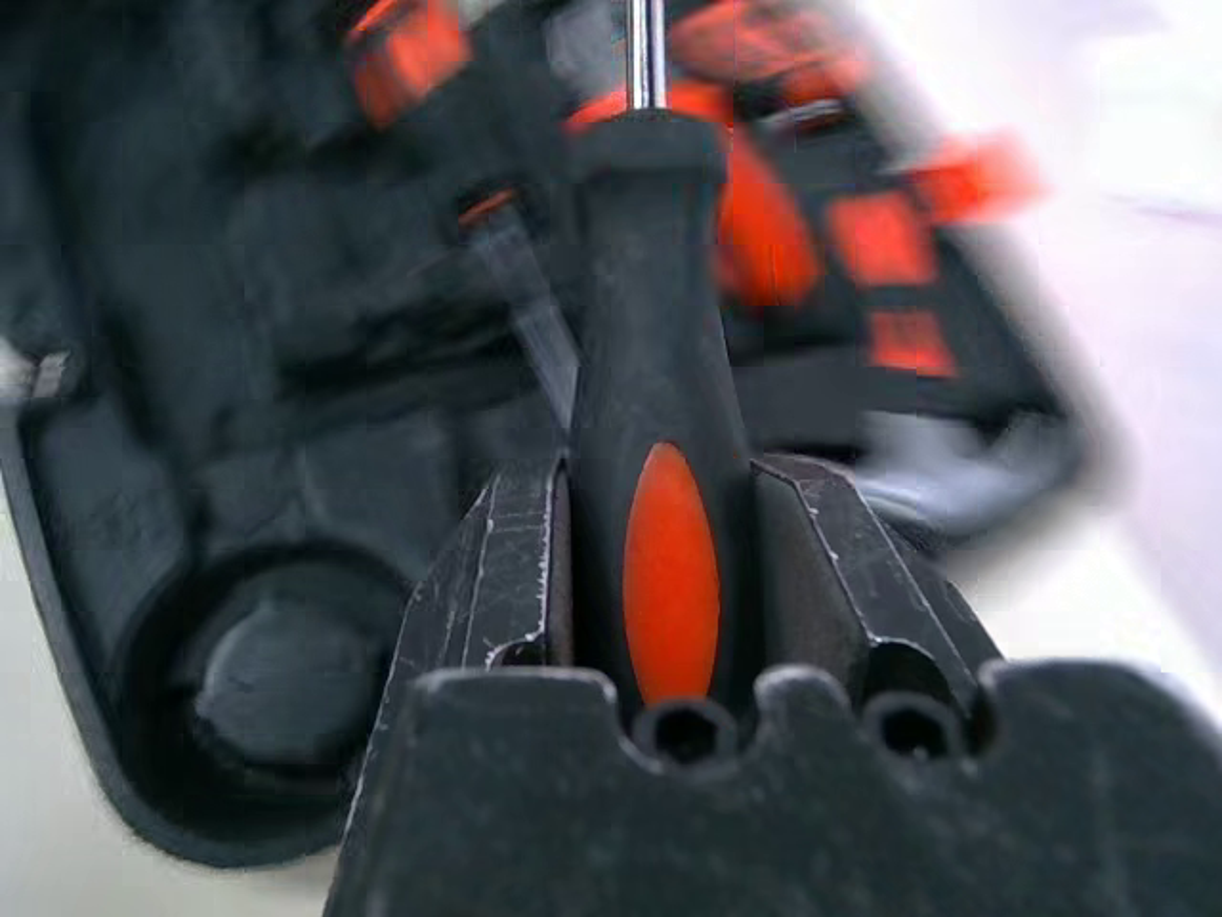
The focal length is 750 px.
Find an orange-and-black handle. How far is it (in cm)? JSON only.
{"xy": [659, 469], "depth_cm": 8.8}
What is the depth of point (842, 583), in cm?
6.6
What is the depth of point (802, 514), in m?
0.078
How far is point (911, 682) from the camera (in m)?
0.061
